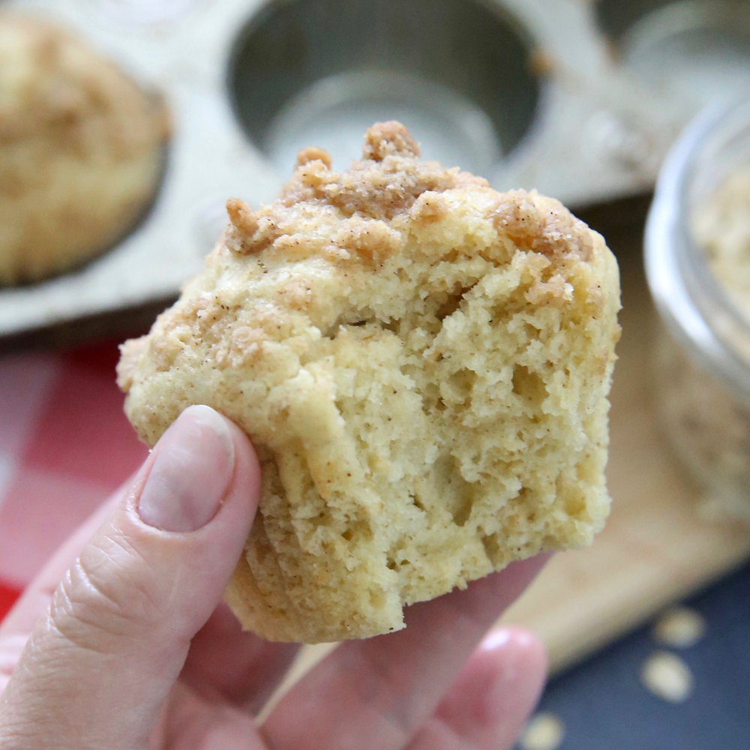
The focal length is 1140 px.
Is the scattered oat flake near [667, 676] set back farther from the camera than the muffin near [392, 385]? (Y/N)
Y
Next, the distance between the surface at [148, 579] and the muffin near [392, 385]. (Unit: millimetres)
In the real scene, the surface at [148, 579] and the muffin near [392, 385] are separated by 39 mm, point to point.
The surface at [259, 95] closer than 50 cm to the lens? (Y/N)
Y
